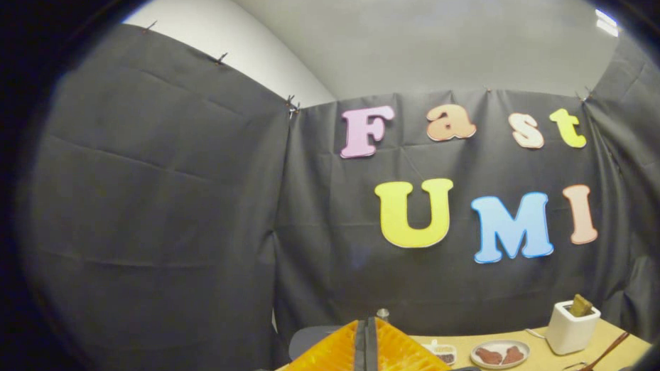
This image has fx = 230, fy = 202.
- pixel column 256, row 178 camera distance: 1.16m
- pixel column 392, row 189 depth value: 1.00m
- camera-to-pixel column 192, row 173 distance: 0.85m
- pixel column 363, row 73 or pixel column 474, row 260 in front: Pixel column 474, row 260
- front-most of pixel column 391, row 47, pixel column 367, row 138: Pixel column 367, row 138
